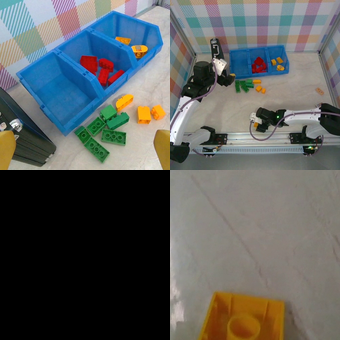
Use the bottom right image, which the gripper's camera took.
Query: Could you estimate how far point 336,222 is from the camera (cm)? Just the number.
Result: 12.8
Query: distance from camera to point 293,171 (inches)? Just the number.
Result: 5.2
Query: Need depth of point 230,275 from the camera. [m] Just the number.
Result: 0.126
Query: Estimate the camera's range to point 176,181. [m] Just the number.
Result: 0.132
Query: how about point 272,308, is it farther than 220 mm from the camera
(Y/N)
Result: N
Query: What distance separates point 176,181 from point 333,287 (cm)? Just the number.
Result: 9.2
